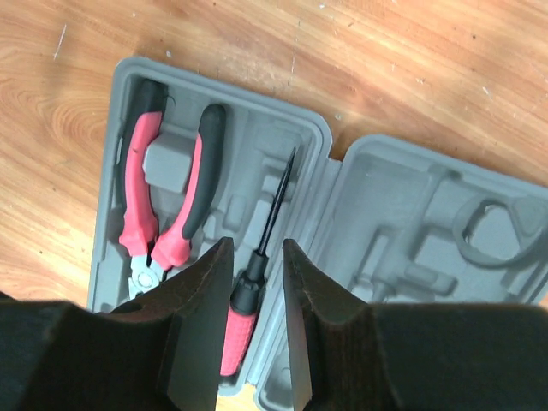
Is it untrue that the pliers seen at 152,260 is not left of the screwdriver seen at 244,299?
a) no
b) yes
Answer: b
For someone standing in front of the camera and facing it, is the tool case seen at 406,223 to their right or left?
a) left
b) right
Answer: a
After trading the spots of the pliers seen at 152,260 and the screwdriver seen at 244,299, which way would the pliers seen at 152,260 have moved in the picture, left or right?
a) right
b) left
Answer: a
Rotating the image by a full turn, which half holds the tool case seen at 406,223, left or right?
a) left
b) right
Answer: b
